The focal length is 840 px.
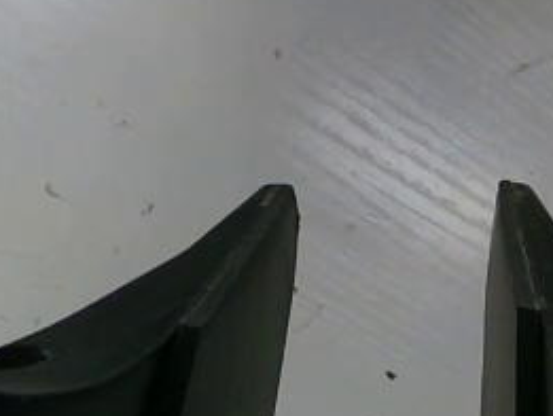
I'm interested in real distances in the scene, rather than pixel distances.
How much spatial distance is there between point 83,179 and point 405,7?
9.9 centimetres

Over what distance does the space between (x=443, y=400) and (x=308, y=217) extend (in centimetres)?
9.4

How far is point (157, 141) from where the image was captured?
0.227 meters

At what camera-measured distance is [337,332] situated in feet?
0.890

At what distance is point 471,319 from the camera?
26.7cm

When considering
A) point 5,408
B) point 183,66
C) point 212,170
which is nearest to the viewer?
point 5,408

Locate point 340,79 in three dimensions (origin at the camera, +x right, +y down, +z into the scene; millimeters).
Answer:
(16, -33, 213)

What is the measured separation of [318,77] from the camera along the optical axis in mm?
213

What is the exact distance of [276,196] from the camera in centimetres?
13.5

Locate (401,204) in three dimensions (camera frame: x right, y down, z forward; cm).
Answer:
(3.6, -0.1, 23.8)

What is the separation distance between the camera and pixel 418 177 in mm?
232

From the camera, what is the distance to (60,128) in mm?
225

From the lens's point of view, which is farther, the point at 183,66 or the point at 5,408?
the point at 183,66

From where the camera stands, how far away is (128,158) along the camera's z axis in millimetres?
230

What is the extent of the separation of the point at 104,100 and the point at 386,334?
11.7cm

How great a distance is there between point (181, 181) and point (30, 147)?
40 mm

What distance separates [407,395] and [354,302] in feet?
0.162

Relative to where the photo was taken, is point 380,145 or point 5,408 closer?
point 5,408

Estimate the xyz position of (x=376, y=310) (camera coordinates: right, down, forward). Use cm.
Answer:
(3.2, 3.2, 26.5)

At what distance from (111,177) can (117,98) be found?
0.025m

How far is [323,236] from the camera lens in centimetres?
24.6

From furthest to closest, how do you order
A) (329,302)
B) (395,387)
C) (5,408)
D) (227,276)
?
1. (395,387)
2. (329,302)
3. (227,276)
4. (5,408)
